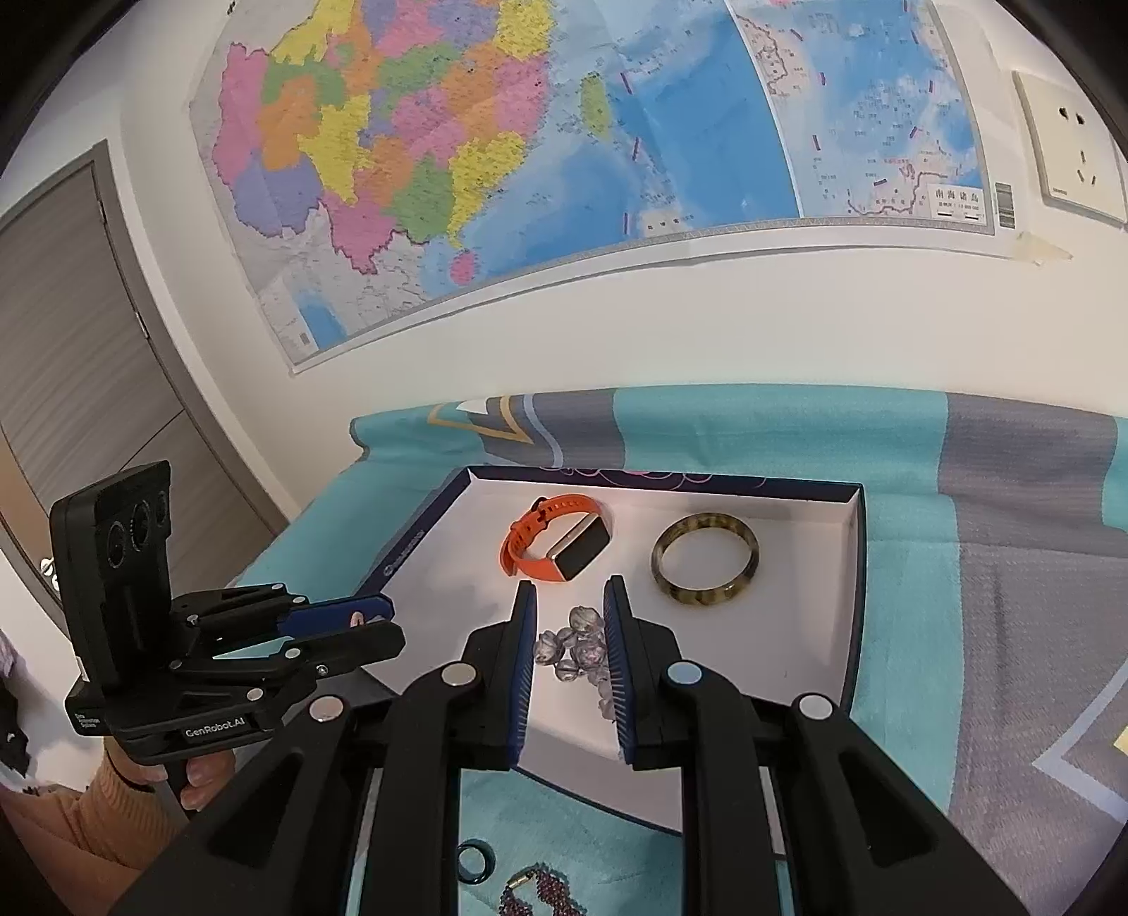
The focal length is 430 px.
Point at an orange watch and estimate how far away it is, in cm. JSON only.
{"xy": [581, 545], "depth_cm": 25.7}
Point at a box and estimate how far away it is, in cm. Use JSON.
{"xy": [789, 638], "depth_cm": 18.0}
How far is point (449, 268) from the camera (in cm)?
34.8
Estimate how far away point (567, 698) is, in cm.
20.0
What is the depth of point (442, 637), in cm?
25.8
